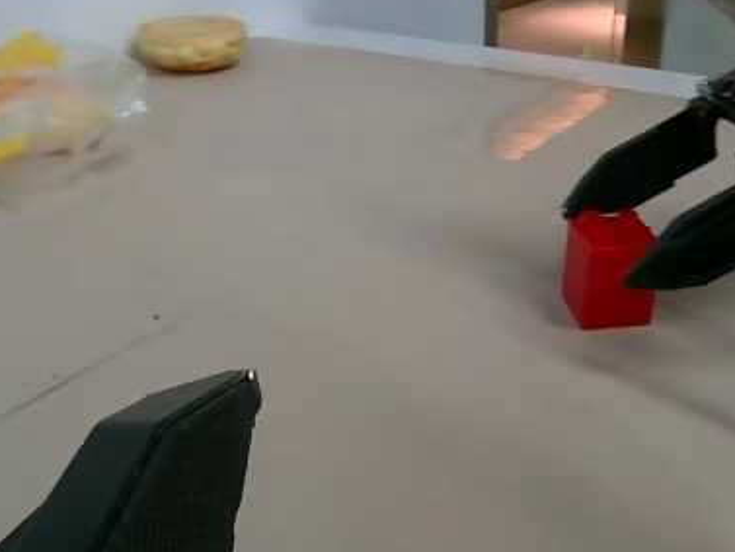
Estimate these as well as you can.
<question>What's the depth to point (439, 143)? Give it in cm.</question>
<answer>Somewhere near 52.6cm.</answer>
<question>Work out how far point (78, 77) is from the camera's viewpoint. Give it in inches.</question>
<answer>I'd say 21.4in.</answer>
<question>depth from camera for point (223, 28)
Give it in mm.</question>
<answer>Looks like 743mm.</answer>
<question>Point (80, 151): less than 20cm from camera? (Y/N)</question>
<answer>N</answer>
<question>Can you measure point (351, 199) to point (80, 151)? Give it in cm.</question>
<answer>~17.9cm</answer>
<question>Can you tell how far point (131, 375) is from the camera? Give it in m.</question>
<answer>The camera is 0.301m from point (131, 375).</answer>
